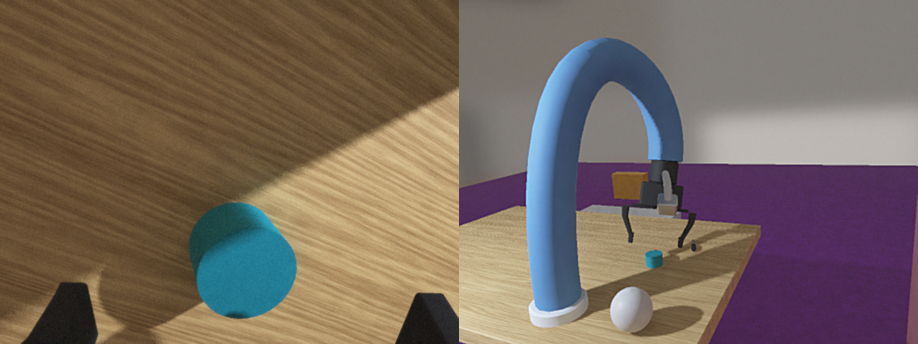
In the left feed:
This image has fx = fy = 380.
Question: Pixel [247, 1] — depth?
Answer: 12.8 centimeters, roughly.

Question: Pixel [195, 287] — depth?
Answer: 15.5 centimeters, roughly.

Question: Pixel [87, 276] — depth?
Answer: 14.3 centimeters, roughly.

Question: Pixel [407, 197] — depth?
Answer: 16.5 centimeters, roughly.

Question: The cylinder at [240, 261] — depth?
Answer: 12.9 centimeters, roughly.

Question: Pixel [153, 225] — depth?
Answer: 14.3 centimeters, roughly.

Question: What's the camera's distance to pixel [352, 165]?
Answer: 15.5 centimeters, roughly.

